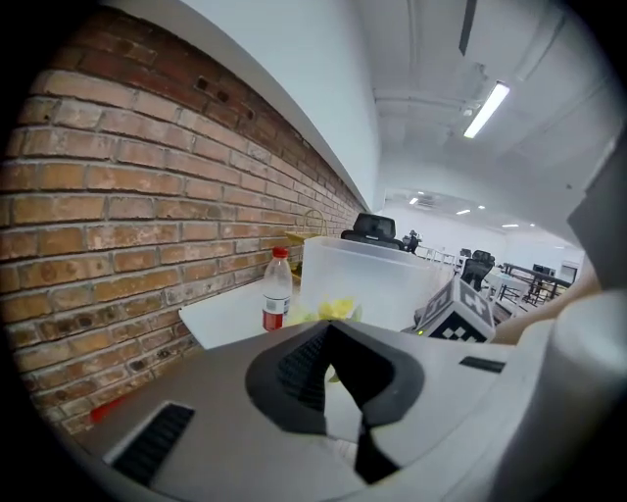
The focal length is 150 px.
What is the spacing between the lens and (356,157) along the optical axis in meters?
1.091

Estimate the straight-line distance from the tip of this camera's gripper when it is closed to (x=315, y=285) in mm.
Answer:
259

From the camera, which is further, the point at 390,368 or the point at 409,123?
the point at 409,123

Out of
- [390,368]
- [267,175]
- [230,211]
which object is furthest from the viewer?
[267,175]

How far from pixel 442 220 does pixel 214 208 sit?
6604mm

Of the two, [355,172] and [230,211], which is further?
[355,172]

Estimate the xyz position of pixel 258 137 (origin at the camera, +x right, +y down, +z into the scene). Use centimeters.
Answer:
(-22.4, -38.9, 42.6)

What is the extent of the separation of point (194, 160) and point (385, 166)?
326.9cm

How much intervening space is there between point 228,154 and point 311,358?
523 millimetres

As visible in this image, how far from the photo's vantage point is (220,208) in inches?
15.20

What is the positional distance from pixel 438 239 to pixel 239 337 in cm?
651.7

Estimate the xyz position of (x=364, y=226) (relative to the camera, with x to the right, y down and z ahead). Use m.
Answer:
(0.334, -0.160, 1.105)

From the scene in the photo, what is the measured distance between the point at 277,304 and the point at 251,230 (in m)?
0.344

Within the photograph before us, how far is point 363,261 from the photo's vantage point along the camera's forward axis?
0.316 metres

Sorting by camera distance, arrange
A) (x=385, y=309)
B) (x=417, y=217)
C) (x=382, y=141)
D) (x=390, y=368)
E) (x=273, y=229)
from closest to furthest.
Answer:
(x=390, y=368) → (x=385, y=309) → (x=273, y=229) → (x=382, y=141) → (x=417, y=217)

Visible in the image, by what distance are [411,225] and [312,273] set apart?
20.571 ft

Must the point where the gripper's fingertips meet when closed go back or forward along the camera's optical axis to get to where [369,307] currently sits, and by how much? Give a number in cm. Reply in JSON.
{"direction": "forward", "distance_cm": 22.7}

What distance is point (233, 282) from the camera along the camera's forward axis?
48.2cm

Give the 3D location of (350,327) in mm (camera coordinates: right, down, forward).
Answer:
(19, 54, 91)

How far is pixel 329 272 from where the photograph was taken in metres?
0.345

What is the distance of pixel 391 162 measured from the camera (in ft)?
8.619

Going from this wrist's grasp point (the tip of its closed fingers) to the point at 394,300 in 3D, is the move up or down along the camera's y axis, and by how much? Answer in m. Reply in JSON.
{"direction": "down", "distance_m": 0.073}

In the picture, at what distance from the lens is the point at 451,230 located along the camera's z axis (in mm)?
4475

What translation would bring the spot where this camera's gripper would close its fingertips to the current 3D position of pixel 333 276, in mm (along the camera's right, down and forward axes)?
(21, 16, 235)

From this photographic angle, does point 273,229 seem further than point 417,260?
Yes

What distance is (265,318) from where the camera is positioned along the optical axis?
28.9 centimetres

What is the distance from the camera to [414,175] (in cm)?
248.2
